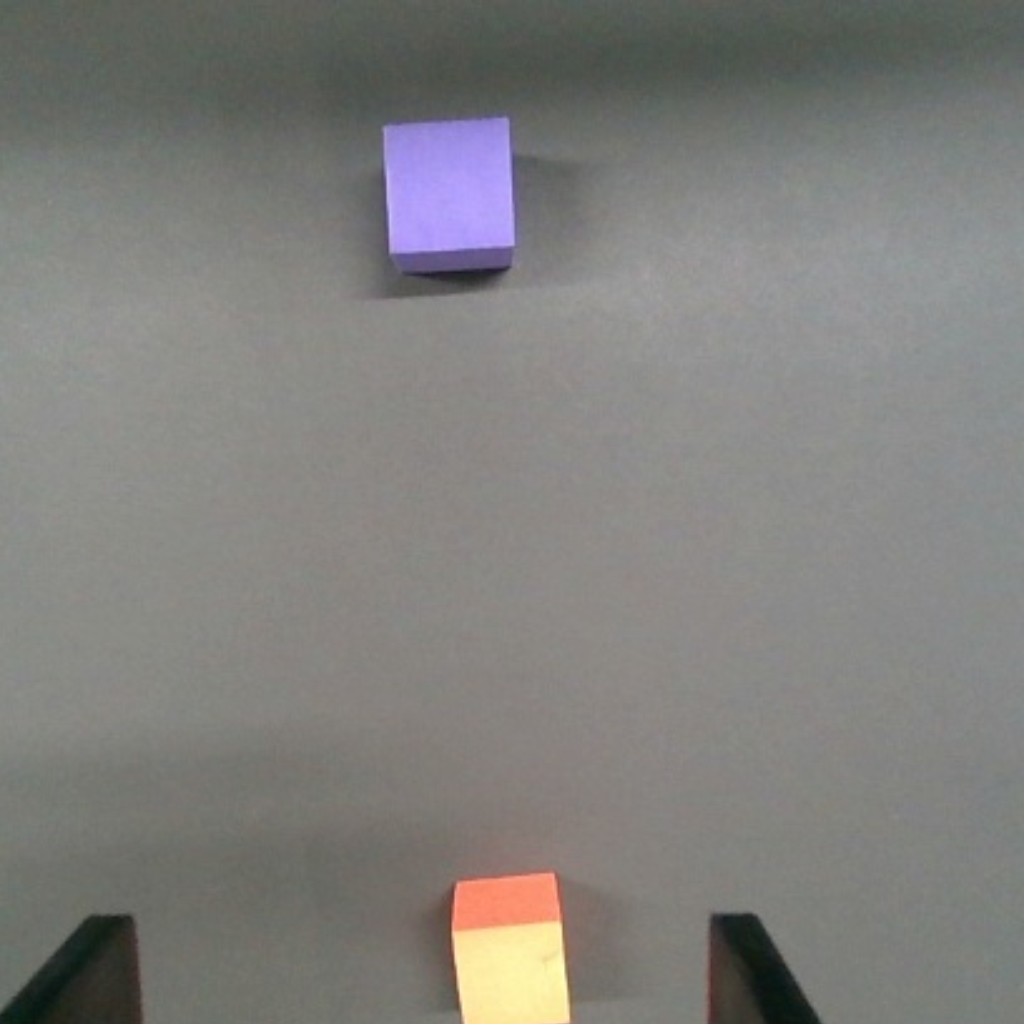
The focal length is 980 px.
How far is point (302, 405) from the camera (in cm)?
54.4
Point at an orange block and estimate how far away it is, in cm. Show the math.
Location: (508, 952)
Opposite edges: (456, 958), (563, 948)
Size in the image = √((563 - 456)² + (958 - 948)²) = 107 px
Physical size ≈ 5.9 cm
Distance from the camera = focal length · physical size / size in the image = 980 · 5.9 / 107 = 54.0 cm
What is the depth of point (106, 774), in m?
0.582
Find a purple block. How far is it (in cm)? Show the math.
Location: (448, 169)
Opposite edges: (386, 200), (511, 192)
Size in the image = √((511 - 386)² + (200 - 192)²) = 125 px
Physical size ≈ 6.1 cm
Distance from the camera = focal length · physical size / size in the image = 980 · 6.1 / 125 = 47.8 cm
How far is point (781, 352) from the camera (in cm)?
53.4
